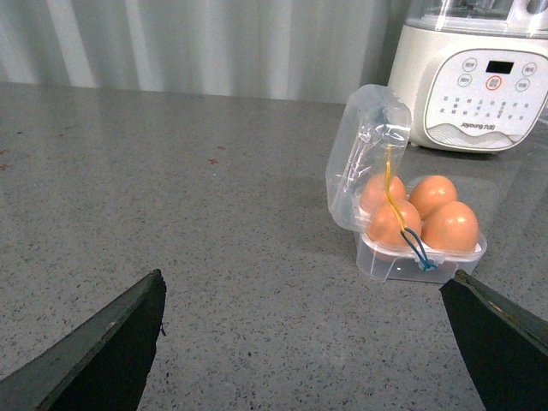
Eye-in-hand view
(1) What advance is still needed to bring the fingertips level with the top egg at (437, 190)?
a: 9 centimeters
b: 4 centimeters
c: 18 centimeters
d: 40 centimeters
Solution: c: 18 centimeters
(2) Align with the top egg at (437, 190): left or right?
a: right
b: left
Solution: a: right
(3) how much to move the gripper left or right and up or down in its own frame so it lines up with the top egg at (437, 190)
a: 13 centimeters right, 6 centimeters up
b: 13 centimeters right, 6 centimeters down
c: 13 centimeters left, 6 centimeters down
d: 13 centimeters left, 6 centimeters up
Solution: b: 13 centimeters right, 6 centimeters down
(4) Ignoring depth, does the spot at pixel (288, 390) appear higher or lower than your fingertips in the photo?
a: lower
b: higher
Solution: a: lower
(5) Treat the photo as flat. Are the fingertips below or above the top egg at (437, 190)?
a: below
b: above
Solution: a: below
